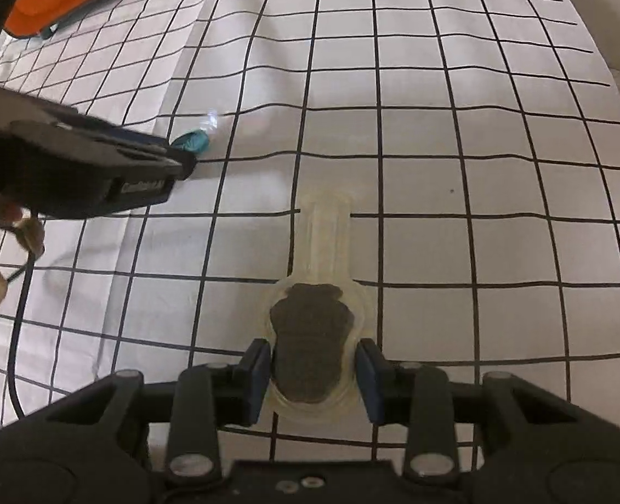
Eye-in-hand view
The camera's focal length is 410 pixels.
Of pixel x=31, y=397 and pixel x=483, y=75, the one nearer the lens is pixel x=31, y=397.
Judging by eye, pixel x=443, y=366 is 17.9 centimetres from the camera.
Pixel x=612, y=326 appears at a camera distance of 16.8 centimetres.
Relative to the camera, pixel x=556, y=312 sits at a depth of 17.8 centimetres.
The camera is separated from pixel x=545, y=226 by 19.6 centimetres.
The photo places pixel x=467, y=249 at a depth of 19.9 centimetres.
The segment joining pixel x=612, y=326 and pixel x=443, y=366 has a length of 9.8 centimetres.
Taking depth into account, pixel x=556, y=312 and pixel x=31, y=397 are 30.9 centimetres apart.
